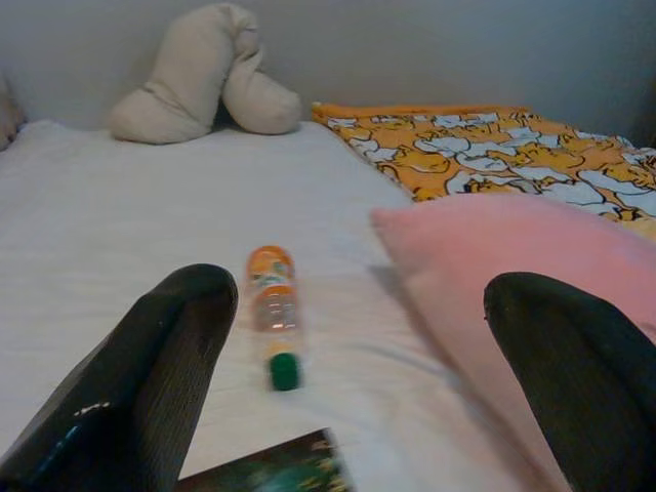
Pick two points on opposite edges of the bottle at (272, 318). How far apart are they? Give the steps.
True span ≈ 4.6 cm
Endpoints: (253, 320), (296, 316)
Span in pixels = √((296 − 253)² + (320 − 316)²) = 43 px
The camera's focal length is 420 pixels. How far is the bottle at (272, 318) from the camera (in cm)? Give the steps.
Depth = focal length × true span / span in pixels = 420 × 4.6 / 43 = 44.9 cm
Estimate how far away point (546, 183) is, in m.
0.81
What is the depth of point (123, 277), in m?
0.51
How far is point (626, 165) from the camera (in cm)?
89.8
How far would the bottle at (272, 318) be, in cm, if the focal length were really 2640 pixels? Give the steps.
Depth = focal length × true span / span in pixels = 2640 × 4.6 / 43 = 282.4 cm
